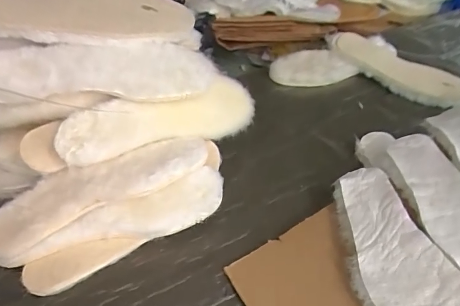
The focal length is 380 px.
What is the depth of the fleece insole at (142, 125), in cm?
50.5
